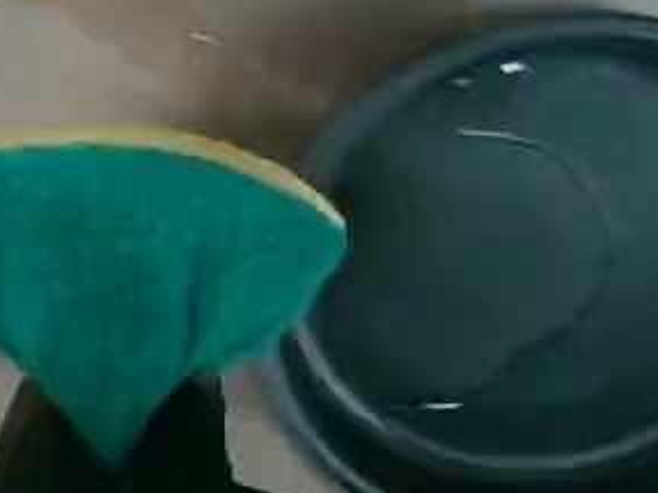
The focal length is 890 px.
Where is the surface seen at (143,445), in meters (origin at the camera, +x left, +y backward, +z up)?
(0.026, -0.125, -0.028)

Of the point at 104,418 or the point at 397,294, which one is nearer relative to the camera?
the point at 104,418

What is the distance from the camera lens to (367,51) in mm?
247

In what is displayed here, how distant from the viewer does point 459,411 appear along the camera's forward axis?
0.294 metres

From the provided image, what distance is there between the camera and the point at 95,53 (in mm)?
246

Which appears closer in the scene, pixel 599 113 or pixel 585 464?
pixel 599 113

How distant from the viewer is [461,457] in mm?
295

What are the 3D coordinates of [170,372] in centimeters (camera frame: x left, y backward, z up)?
(2.3, -13.1, -1.8)

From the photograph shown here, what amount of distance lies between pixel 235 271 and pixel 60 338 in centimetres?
2.8

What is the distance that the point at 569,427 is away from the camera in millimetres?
294

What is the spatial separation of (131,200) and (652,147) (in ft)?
0.574

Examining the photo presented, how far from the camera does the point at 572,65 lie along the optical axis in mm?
247

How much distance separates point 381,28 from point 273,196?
0.122m

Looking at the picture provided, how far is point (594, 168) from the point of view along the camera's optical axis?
260mm

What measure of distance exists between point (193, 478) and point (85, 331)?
28 mm

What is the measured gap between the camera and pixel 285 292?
139 mm

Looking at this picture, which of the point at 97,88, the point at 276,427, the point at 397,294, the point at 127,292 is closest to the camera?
the point at 127,292
